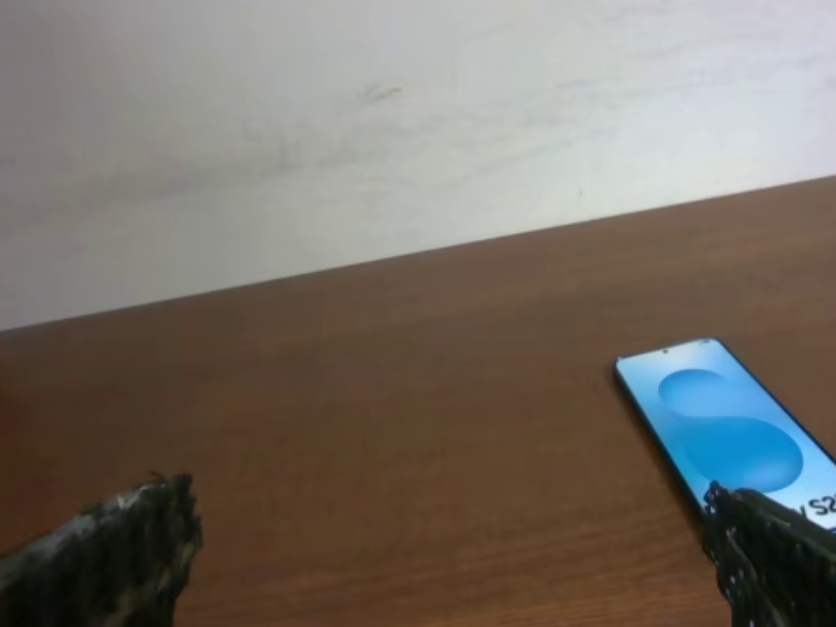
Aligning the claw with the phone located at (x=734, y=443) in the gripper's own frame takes 15 centimeters right and 12 centimeters down.
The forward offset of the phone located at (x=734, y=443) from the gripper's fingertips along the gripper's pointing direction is 17 centimeters.
